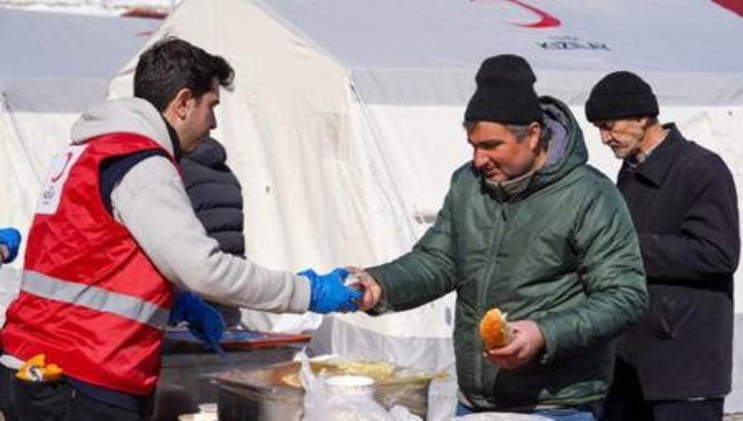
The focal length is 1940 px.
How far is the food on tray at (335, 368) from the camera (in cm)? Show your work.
Endpoints: (274, 377), (396, 367)
Real size ≈ 37.9 cm
Apparent size = sqrt((396 - 274)^2 + (377 - 367)^2) = 122 px
Depth = focal length * real size / apparent size = 1940 * 37.9 / 122 = 602.7 cm
